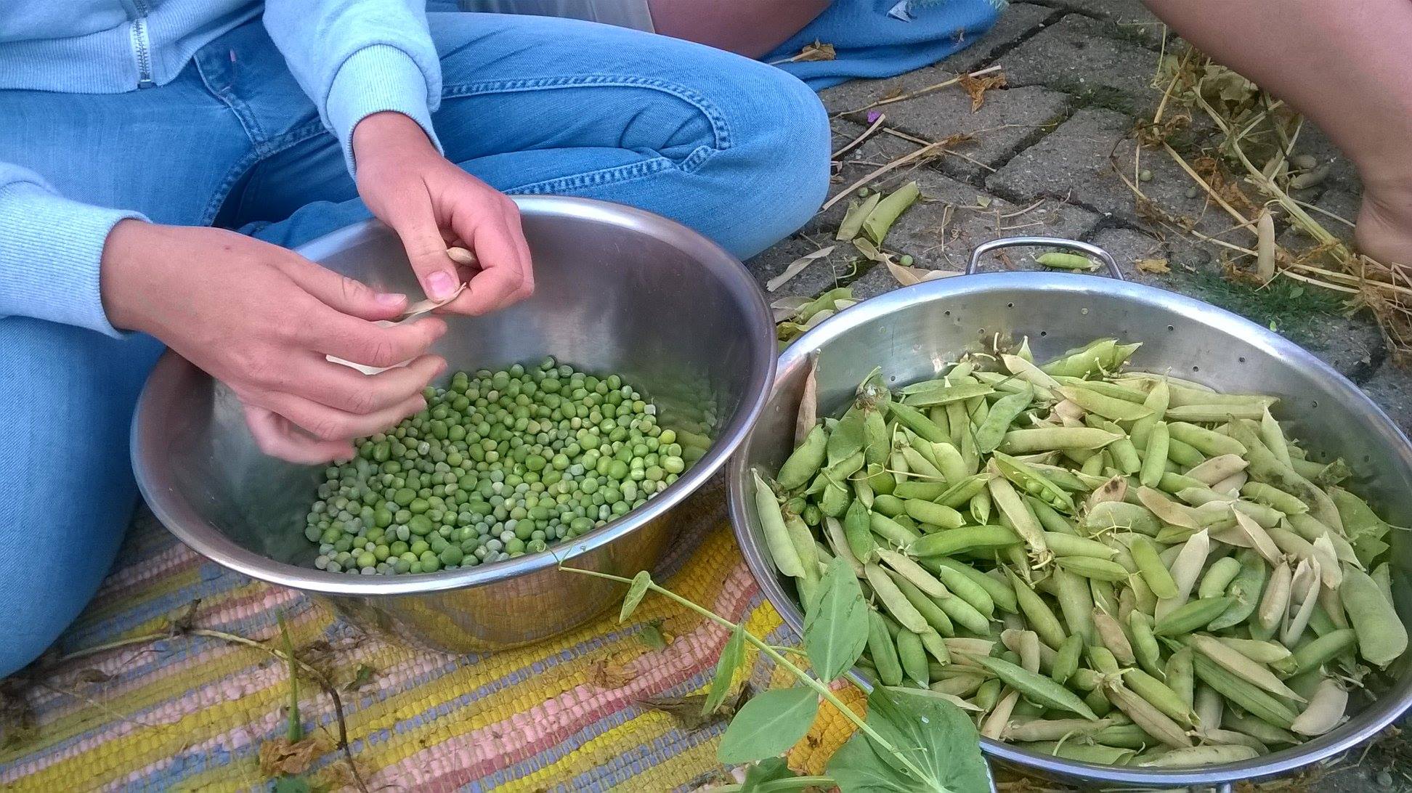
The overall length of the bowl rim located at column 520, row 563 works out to 35 centimetres.
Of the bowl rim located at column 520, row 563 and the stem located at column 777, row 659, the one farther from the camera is the bowl rim.
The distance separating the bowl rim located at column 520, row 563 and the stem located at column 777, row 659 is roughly 16 centimetres.
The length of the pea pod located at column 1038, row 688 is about 7 centimetres.
